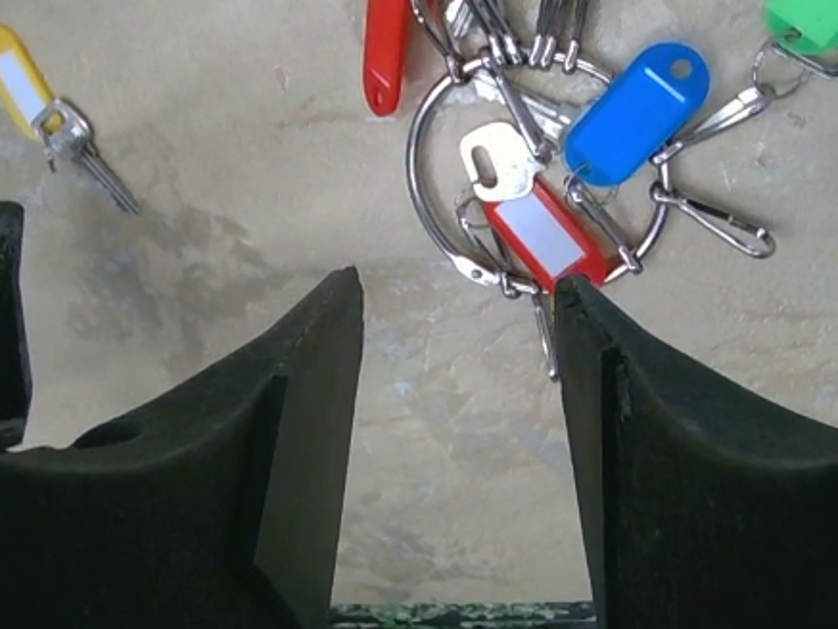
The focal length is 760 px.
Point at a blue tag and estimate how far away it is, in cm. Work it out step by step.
Position in the image: (654, 98)
Edges: (576, 172), (698, 56)
Span in pixels = √((698 - 576)² + (172 - 56)²) = 168 px
Physical span ≈ 4.7 cm
Distance = focal length · physical span / span in pixels = 760 · 4.7 / 168 = 21.3 cm
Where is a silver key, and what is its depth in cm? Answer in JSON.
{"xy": [66, 133], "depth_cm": 29.6}
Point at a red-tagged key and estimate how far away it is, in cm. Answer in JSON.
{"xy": [390, 12], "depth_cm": 21.9}
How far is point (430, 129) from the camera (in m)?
0.24
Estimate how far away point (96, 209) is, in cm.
31.0
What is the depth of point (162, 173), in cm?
28.9
